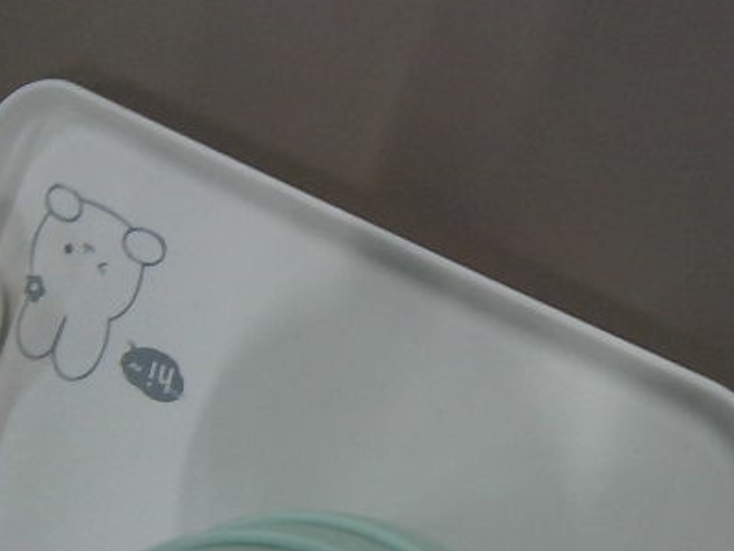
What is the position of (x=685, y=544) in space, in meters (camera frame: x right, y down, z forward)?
(0.085, 0.072, 0.218)

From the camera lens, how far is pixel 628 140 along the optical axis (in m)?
0.237

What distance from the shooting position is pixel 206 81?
30.4 centimetres

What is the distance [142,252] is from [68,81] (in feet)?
0.246

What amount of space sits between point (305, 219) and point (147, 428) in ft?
0.305

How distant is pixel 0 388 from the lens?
0.332 metres

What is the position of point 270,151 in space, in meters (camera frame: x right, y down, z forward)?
(-0.032, -0.041, 0.290)

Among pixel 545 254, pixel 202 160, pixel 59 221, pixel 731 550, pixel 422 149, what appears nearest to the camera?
pixel 731 550

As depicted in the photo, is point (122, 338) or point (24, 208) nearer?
point (122, 338)

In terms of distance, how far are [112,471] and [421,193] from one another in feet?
0.483

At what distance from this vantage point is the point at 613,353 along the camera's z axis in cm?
22.7

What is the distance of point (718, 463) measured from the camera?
21.6 cm

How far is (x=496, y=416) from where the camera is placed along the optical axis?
9.68 inches

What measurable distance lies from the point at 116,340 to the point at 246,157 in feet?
0.266

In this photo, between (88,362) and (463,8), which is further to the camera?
(88,362)

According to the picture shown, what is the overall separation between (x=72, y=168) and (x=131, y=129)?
32 millimetres

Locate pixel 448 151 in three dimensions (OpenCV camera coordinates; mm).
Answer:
(25, -38, 261)

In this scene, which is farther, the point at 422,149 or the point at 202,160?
the point at 202,160

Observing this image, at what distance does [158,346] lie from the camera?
302 millimetres

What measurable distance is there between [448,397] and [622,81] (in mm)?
105

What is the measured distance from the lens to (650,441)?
0.225 metres

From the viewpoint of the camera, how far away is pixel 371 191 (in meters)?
0.272

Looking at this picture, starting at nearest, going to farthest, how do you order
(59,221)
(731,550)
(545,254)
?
(731,550) → (545,254) → (59,221)
